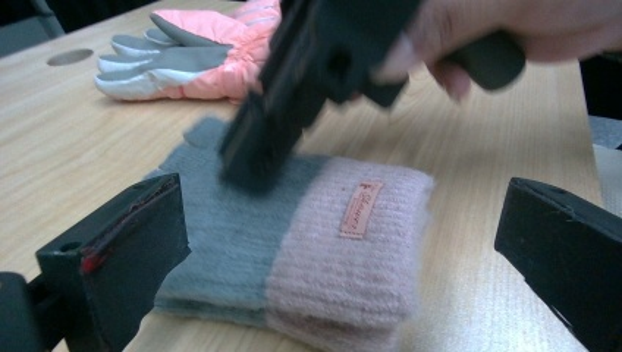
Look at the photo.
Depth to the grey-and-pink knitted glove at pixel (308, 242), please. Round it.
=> ~13 cm
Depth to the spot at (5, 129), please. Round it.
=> ~27 cm
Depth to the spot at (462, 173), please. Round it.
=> ~19 cm
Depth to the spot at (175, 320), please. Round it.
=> ~14 cm
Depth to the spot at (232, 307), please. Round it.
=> ~13 cm
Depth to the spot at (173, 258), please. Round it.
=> ~8 cm
